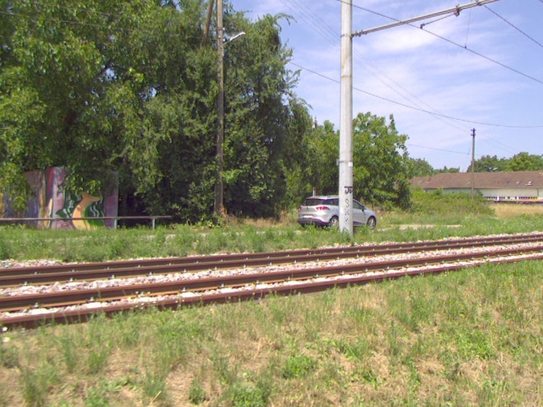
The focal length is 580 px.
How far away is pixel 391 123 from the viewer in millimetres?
50072

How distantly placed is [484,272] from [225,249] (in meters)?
7.10

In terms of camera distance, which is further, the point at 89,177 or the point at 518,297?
the point at 89,177

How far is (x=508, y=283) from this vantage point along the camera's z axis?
21.9ft

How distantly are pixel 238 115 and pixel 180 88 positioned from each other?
100 inches

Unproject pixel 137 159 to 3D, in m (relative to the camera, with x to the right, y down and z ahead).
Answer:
(-4.92, -1.53, 21.26)

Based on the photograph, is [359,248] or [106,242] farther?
[359,248]

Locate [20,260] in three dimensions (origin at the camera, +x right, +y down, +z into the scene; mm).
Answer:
(-4409, 958, 10164)

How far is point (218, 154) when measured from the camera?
73.8ft

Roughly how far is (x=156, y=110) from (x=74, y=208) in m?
4.82

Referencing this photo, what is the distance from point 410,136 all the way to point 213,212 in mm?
29924

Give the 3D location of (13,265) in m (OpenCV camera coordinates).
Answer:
(-4.39, 1.02, 9.86)

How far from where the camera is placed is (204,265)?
32.4 ft

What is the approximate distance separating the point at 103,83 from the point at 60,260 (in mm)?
12673

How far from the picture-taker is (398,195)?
2188 inches

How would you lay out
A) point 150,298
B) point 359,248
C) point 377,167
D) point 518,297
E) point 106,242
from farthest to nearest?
point 377,167 > point 359,248 > point 106,242 > point 150,298 > point 518,297

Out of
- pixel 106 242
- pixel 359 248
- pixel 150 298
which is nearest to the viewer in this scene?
pixel 150 298

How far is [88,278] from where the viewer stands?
849 cm

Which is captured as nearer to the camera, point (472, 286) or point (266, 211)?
point (472, 286)

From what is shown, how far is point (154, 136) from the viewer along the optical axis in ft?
72.7

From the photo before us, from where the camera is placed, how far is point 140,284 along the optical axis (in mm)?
8134

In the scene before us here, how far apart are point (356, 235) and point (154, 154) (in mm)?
8691

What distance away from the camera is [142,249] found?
472 inches
